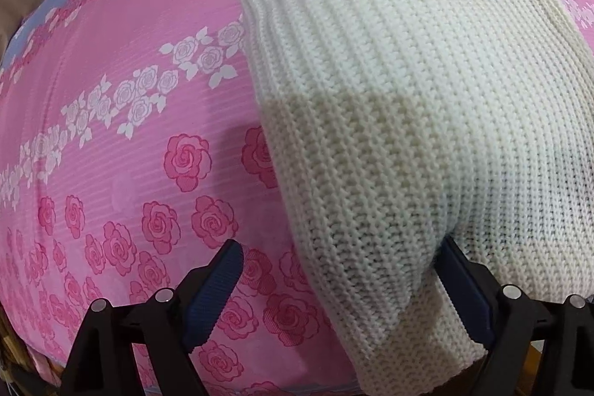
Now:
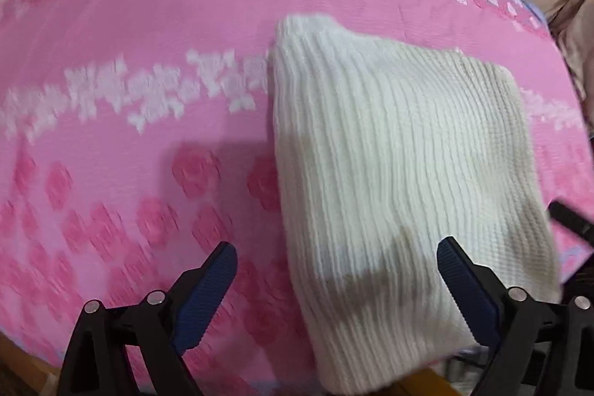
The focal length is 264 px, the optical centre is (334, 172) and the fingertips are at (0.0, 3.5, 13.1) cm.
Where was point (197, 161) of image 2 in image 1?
[186, 150]
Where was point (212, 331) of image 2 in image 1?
[233, 335]
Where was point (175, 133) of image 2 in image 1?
[161, 128]
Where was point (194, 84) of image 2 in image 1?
[172, 73]
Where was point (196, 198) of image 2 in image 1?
[191, 191]
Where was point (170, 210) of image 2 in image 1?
[169, 210]
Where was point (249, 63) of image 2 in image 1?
[223, 32]
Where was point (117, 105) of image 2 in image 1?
[107, 120]
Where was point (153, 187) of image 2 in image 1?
[151, 190]
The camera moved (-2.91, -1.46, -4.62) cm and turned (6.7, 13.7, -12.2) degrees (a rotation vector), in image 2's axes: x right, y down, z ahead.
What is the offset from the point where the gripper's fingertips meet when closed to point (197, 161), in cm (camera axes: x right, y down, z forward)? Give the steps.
Same point in image 1: (186, 150)
Lens distortion: large, but it mostly cancels out here
Corrected for the turn = (186, 150) rotated by (-6.7, -13.7, 12.2) degrees = (98, 136)
Shift in x = 98 - 197 = -99 px
Pixels from centre = 98 - 334 = -236 px
Depth = (focal length * move right - pixels from centre * move ahead) / shift = (264 * (-2.91) - (-236) * (-4.62)) / (-99) = (-768.24 - 1090.32) / (-99) = -1858.56 / (-99) = 18.8 cm
Right of the camera ≈ -10.9 cm
Down from the camera ≈ -0.9 cm
Offset = (right, down, depth) - fingertips = (-10.9, -0.9, 18.8) - (0.0, 3.5, 13.1) = (-10.9, -4.4, 5.7) cm
Between the fingers? no
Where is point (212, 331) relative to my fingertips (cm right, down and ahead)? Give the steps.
Same point in image 1: (233, 335)
Lens distortion: large, but it mostly cancels out here
Corrected for the turn = (233, 335) rotated by (-6.7, -13.7, 12.2) degrees = (91, 373)
Shift in x = 91 - 212 = -121 px
Pixels from centre = 91 - 334 = -243 px
Depth = (focal length * move right - pixels from centre * move ahead) / shift = (264 * (-2.91) - (-243) * (-4.62)) / (-121) = (-768.24 - 1122.66) / (-121) = -1890.9 / (-121) = 15.6 cm
Right of the camera ≈ -9.2 cm
Down from the camera ≈ 12.0 cm
Offset = (right, down, depth) - fingertips = (-9.2, 12.0, 15.6) - (0.0, 3.5, 13.1) = (-9.2, 8.5, 2.5) cm
Between the fingers? no
